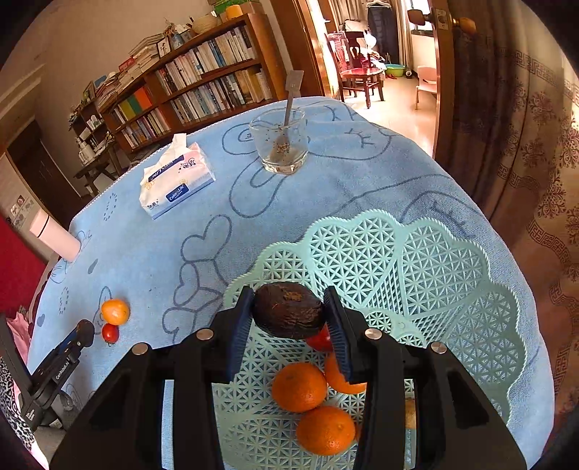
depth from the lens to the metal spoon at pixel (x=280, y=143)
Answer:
Roughly 26.0 cm from the viewpoint.
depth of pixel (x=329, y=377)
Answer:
Roughly 12.1 cm from the viewpoint.
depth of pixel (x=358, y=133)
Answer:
Roughly 29.8 cm from the viewpoint.
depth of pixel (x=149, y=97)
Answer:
Roughly 116.5 cm from the viewpoint.
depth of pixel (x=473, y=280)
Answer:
Roughly 10.9 cm from the viewpoint.
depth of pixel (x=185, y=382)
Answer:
Roughly 5.2 cm from the viewpoint.
